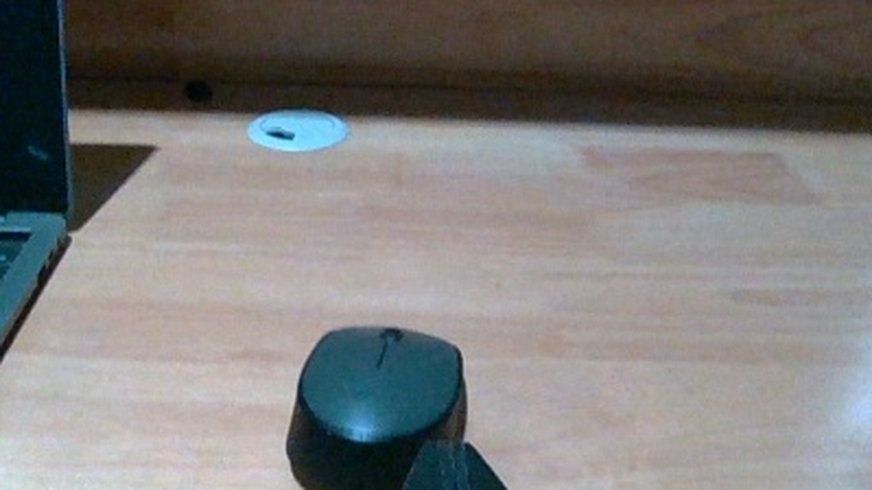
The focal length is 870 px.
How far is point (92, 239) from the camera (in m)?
0.448
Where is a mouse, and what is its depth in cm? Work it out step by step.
Location: (381, 392)
Endpoints: (296, 402), (461, 436)
Size in pixels = sqrt((461 - 296)^2 + (436 - 402)^2) = 168 px
True size ≈ 5.8 cm
Depth = focal length * true size / size in pixels = 870 * 5.8 / 168 = 30.0 cm
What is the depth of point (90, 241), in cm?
44.6
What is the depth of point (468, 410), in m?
0.337
